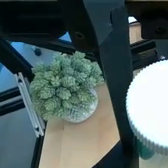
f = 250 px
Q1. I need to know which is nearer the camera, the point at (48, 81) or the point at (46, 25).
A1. point at (46, 25)

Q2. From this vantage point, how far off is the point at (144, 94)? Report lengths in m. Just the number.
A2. 0.07

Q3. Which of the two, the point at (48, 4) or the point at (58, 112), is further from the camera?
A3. point at (58, 112)

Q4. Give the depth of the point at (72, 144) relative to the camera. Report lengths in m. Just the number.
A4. 0.54

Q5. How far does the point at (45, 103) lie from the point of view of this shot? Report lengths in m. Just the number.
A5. 0.50

